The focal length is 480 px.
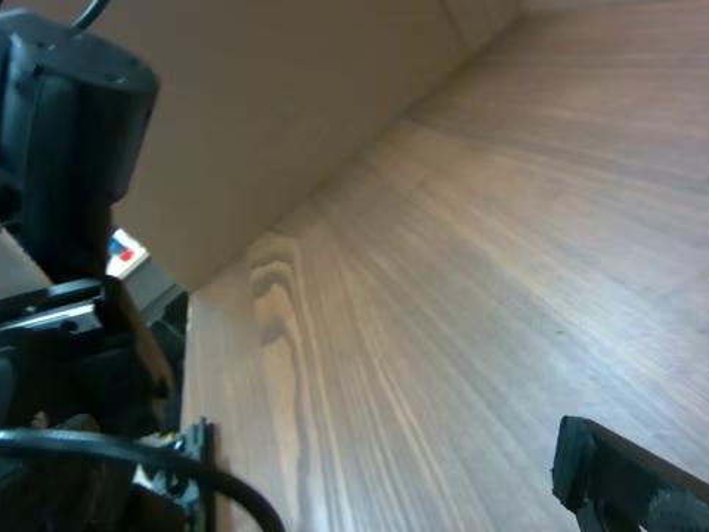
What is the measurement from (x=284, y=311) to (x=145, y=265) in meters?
1.74

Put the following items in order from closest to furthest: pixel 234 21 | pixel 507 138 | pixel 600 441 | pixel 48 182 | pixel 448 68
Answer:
pixel 600 441
pixel 48 182
pixel 507 138
pixel 234 21
pixel 448 68

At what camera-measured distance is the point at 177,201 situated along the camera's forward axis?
0.81 metres

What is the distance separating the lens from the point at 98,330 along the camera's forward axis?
16.6cm

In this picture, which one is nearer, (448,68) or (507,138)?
(507,138)

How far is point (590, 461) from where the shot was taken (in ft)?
0.29

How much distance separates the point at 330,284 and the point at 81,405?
17.47 inches

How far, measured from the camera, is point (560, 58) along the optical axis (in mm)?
644

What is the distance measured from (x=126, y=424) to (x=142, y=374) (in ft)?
0.07

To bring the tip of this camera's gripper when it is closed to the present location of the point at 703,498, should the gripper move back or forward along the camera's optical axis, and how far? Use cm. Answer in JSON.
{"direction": "back", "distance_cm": 3.0}

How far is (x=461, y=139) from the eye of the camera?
657mm

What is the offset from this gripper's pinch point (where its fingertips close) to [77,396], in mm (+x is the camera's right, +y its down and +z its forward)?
(-97, 13, 74)

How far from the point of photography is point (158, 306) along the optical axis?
2.26 m

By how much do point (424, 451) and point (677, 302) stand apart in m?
0.20

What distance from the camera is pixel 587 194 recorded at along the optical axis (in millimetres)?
439

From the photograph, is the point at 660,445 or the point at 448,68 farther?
the point at 448,68

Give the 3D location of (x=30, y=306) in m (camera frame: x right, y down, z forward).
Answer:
(-0.110, 0.014, 0.157)

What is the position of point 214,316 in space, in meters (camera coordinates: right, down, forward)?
(-0.225, 0.082, 0.763)

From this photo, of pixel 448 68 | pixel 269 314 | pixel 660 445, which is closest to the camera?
pixel 660 445

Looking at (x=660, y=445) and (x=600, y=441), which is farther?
(x=660, y=445)

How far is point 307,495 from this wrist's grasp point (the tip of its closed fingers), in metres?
0.34

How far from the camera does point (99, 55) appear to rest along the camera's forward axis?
19.2 cm

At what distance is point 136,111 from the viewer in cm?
19.0

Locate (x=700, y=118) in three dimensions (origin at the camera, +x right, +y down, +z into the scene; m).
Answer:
(0.296, -0.126, 0.417)

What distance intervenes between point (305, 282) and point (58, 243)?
46.4 cm

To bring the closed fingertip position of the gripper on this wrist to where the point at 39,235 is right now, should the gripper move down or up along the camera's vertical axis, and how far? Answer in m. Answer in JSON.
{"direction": "up", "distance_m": 0.047}
